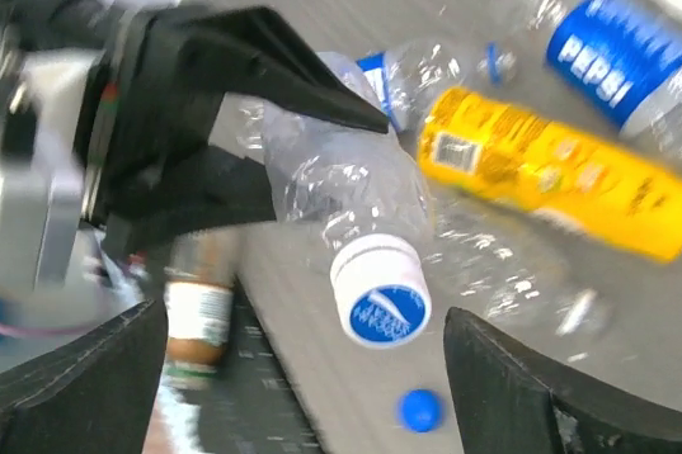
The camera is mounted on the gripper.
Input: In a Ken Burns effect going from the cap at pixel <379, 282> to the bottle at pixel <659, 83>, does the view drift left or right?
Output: Right.
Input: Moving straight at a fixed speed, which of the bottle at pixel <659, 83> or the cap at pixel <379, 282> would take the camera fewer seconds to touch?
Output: The cap.
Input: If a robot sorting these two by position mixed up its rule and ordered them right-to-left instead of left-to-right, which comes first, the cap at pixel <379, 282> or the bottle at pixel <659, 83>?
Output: The bottle.
